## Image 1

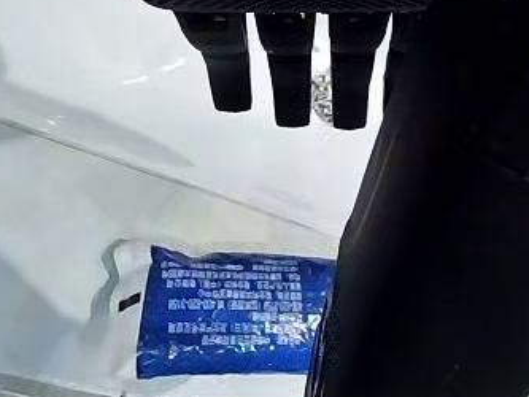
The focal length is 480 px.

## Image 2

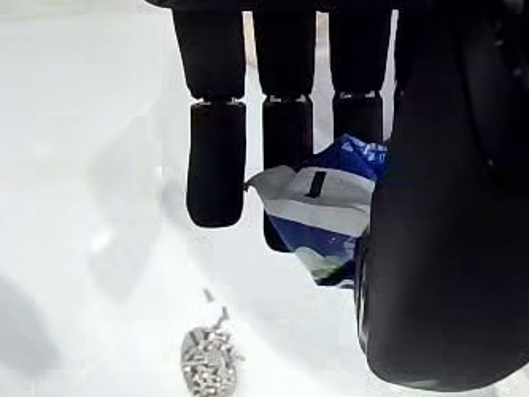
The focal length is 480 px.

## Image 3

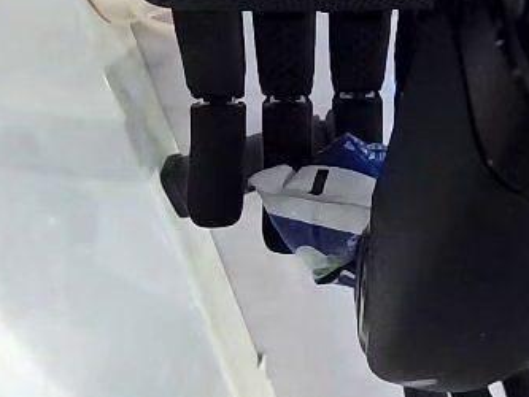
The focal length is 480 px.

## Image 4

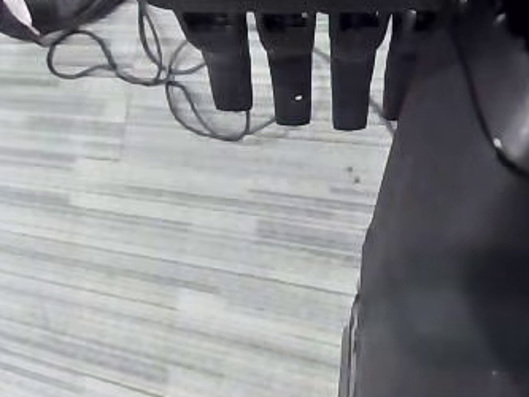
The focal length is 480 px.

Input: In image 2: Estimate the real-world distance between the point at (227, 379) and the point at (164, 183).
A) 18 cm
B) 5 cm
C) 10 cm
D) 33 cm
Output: A)
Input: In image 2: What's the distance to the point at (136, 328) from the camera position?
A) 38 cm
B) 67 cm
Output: A)
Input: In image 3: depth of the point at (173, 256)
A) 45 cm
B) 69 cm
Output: A)
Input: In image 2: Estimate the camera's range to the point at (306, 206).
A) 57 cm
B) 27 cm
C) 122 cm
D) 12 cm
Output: D)
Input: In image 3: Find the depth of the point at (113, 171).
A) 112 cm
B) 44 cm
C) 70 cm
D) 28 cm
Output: B)
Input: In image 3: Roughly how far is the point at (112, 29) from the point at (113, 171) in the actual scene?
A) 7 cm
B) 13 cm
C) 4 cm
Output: B)
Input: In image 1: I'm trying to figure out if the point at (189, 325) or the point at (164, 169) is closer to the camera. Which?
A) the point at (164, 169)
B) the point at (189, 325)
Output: B)
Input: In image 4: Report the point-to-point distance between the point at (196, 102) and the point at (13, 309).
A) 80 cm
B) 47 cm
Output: B)
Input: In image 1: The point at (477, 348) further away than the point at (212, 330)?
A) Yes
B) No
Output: B)
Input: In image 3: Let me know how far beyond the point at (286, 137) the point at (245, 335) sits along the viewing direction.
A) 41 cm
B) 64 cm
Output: A)
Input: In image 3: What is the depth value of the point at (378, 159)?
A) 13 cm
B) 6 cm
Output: A)
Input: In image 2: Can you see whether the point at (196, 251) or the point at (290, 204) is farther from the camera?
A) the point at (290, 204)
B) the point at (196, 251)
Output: B)
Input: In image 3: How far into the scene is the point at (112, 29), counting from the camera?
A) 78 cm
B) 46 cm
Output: B)
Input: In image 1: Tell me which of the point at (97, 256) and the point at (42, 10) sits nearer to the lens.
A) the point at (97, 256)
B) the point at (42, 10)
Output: A)
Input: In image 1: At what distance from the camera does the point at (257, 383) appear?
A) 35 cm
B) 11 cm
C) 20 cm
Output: C)
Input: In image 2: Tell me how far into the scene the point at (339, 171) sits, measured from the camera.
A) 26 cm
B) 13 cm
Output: B)
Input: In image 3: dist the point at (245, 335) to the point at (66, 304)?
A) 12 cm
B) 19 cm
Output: B)
